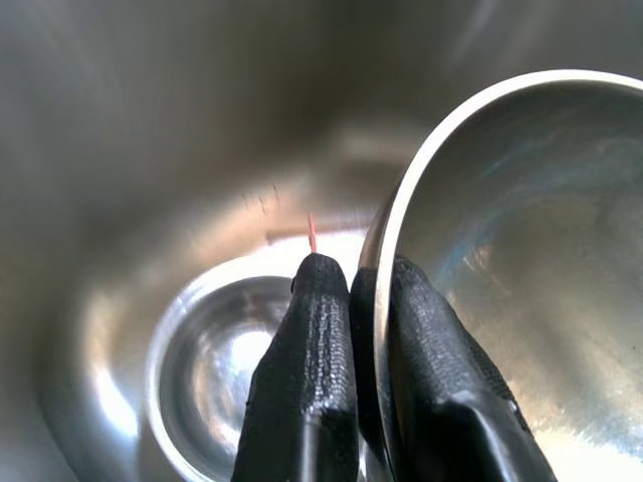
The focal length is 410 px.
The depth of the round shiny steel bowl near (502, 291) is 0.139m.
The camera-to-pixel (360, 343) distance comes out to 0.076m.
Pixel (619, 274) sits 0.143m from the camera.
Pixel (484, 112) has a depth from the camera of 0.102m.
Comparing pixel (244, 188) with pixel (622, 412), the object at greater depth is pixel (244, 188).
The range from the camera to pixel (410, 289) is 0.075m.
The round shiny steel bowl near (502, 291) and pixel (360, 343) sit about 0.083m from each other.
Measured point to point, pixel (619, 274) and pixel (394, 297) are 0.113m apart.
